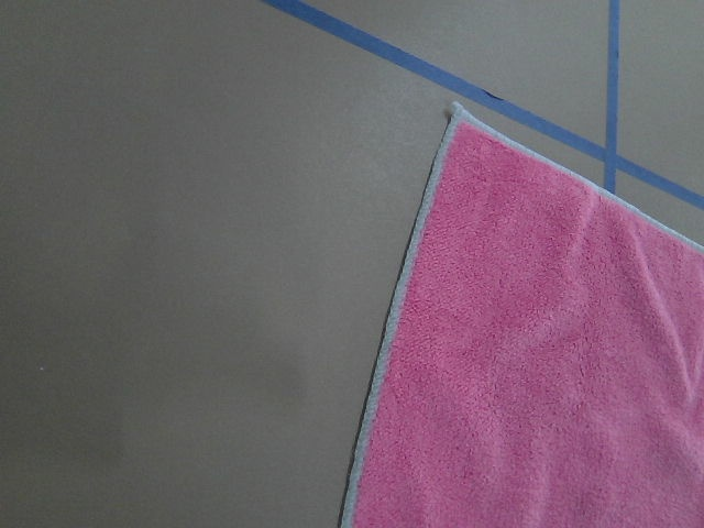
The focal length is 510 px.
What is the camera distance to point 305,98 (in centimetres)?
25.2

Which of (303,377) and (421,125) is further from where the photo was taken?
(421,125)

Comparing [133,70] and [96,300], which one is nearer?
[96,300]

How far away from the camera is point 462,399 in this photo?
0.25 meters

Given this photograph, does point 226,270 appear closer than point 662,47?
Yes

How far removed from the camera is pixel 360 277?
247 mm

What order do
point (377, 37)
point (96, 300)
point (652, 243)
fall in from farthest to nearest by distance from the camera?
point (652, 243) > point (377, 37) > point (96, 300)

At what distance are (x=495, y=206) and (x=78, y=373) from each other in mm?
217

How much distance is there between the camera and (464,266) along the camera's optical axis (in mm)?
270

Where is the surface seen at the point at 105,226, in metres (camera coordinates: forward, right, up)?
(0.206, -0.100, 0.016)

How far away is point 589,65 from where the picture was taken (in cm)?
34.2

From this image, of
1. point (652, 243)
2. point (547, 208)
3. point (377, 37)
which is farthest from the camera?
point (652, 243)

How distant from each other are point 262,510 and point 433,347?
0.354 ft

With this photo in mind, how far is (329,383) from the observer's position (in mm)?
232

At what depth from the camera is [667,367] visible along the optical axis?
31.2cm

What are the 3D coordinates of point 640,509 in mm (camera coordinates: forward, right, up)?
(284, 162, -136)

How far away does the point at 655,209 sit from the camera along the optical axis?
344 mm

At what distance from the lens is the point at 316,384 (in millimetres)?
229

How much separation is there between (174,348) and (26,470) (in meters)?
0.07

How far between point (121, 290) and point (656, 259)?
1.030 ft

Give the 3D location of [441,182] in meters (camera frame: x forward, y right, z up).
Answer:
(0.275, 0.048, 0.045)

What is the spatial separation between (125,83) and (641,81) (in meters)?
0.34

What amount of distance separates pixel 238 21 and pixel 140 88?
0.06 meters
